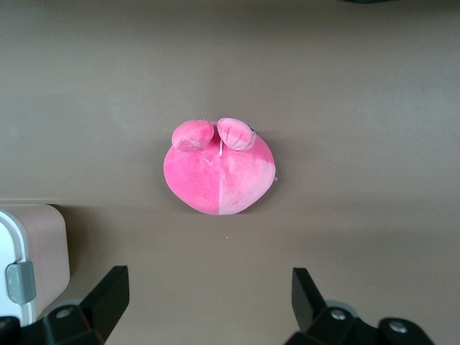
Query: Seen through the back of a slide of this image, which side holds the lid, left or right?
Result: right
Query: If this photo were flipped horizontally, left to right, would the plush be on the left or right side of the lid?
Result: left
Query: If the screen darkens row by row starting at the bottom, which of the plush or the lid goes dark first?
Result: the lid
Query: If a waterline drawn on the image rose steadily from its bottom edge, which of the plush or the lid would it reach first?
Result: the lid
